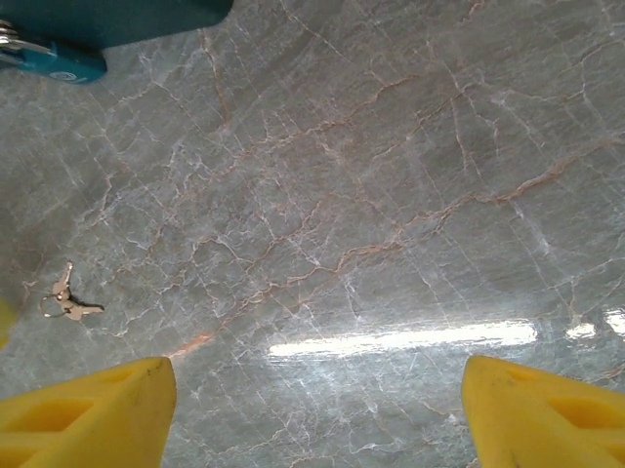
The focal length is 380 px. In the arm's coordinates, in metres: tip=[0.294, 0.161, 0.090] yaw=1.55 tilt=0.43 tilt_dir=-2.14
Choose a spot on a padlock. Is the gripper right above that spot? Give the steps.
Padlock: at (63, 60)
Spot straight below the gripper: (381, 275)
Offset right in the picture: about -0.136 m
Offset up in the picture: about 0.089 m
Picture right, in the arm's axes = (cos(yaw), sin(yaw)) = (cos(1.55), sin(1.55)) = (0.021, 1.000)
Picture up, in the arm's axes = (-sin(yaw), cos(yaw)) = (-1.000, 0.021)
Move = offset right * picture right + offset up * picture up = -0.136 * (0.021, 1.000) + 0.089 * (-1.000, 0.021) = (-0.092, -0.134) m
Target = tip + move = (0.294, 0.161) + (-0.092, -0.134) = (0.202, 0.027) m
Length of the move = sqrt((-0.092)^2 + (-0.134)^2) = 0.163 m
Lined up (within 0.02 m)? 0.163 >= 0.02, so no
